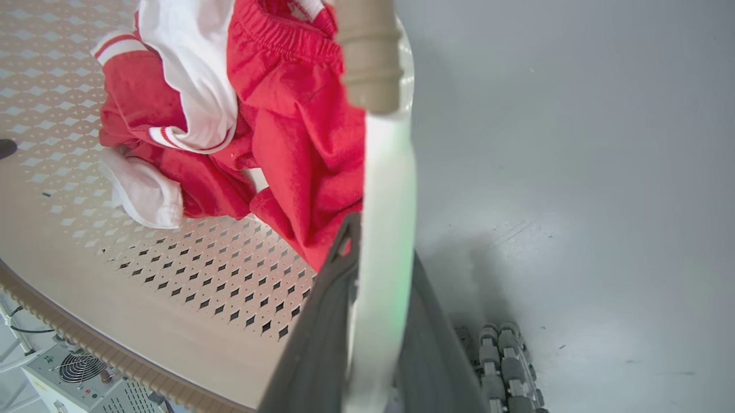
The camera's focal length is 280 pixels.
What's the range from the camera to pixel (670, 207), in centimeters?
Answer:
27 cm
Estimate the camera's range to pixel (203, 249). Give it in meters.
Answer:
0.23 m
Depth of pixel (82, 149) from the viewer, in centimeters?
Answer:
22 cm
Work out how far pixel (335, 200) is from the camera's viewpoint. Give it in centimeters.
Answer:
18 cm
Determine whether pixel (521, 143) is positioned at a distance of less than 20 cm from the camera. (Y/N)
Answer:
N
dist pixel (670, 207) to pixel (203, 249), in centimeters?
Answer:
45 cm
